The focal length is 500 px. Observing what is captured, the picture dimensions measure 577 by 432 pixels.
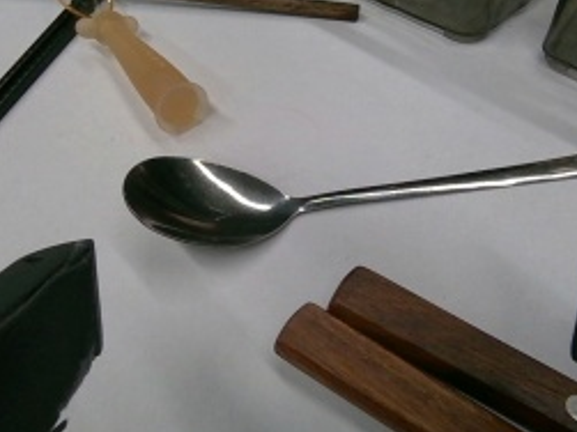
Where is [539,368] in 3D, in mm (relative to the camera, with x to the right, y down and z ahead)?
(57, 35, 113)

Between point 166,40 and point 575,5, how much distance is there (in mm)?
165

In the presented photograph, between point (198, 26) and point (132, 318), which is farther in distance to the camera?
point (198, 26)

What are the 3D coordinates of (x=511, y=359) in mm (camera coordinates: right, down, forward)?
(51, 33, 115)

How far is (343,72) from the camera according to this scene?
0.20 meters

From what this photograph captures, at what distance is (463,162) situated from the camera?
0.17 meters

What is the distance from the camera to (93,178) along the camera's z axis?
0.18m

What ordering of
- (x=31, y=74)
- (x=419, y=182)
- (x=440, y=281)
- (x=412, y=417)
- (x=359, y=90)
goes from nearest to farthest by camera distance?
1. (x=412, y=417)
2. (x=440, y=281)
3. (x=419, y=182)
4. (x=359, y=90)
5. (x=31, y=74)

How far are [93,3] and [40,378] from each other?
0.23m

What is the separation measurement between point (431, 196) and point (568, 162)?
47 mm

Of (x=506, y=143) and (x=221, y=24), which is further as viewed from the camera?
(x=221, y=24)

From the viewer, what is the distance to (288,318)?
0.452 feet

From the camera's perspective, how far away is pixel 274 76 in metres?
0.20

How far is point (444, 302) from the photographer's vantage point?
136mm

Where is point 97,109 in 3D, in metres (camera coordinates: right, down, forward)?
(-0.077, -0.043, 0.201)

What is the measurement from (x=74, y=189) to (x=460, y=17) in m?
0.16

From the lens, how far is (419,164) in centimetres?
16.8

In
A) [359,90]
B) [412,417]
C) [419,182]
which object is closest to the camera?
[412,417]

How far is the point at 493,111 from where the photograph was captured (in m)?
0.18

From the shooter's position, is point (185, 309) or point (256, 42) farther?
point (256, 42)

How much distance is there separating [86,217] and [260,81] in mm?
86

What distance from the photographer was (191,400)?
0.411ft

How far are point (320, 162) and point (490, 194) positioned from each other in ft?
0.18
